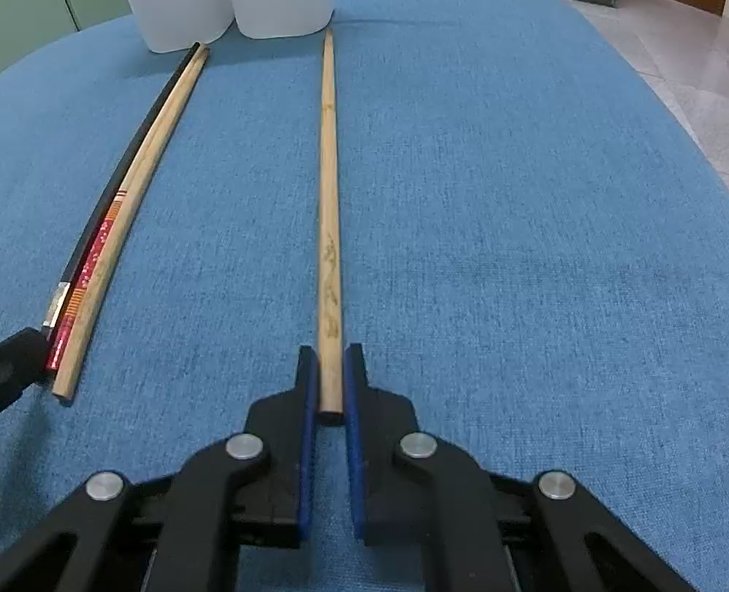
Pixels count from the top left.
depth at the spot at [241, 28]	25.8 cm
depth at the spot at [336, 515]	10.7 cm
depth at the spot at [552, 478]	7.0 cm
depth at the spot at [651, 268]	14.3 cm
